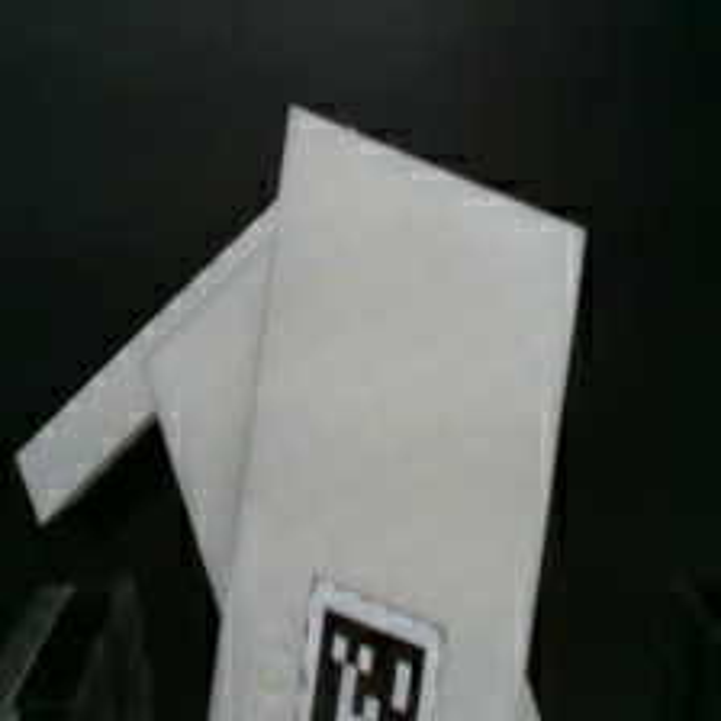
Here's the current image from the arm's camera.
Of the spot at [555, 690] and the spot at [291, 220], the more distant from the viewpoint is the spot at [555, 690].
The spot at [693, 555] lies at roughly 0.278 meters from the camera.
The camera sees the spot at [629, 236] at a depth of 0.276 meters.
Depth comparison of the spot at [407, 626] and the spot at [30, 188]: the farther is the spot at [30, 188].
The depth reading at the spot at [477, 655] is 0.098 meters.
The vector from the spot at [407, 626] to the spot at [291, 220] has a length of 0.049 meters.
